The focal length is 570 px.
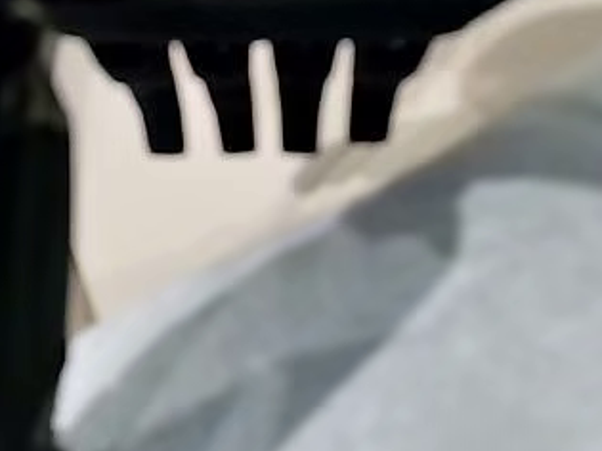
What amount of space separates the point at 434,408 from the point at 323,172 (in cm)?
10.5

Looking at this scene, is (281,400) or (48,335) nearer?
(48,335)

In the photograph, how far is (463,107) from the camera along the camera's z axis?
16.6 centimetres

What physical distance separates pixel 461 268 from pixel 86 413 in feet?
0.324

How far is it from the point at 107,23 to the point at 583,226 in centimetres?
10.7

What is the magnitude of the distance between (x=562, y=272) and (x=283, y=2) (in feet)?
0.298

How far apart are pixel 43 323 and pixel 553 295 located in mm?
99

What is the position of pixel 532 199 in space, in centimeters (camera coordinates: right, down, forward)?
(5.4, -0.6, 13.6)

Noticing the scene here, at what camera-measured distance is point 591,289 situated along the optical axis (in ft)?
0.401

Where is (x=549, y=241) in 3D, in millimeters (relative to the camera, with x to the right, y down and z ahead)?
(55, 3, 130)

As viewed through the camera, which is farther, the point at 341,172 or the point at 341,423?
the point at 341,172

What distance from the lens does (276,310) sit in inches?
5.99

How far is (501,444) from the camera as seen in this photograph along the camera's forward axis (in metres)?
0.116

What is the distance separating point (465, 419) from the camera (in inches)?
4.77

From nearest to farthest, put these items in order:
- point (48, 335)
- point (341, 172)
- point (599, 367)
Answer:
1. point (48, 335)
2. point (599, 367)
3. point (341, 172)

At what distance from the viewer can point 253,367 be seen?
14.4 centimetres

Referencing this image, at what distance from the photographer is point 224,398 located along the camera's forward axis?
5.57 inches

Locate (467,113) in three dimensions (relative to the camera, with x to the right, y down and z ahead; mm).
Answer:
(48, -32, 164)

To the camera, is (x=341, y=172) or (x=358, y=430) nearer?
(x=358, y=430)

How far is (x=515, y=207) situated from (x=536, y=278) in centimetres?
1.8

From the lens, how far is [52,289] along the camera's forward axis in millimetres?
79

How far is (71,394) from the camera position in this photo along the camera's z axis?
0.522ft

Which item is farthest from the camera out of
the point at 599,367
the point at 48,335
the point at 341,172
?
the point at 341,172
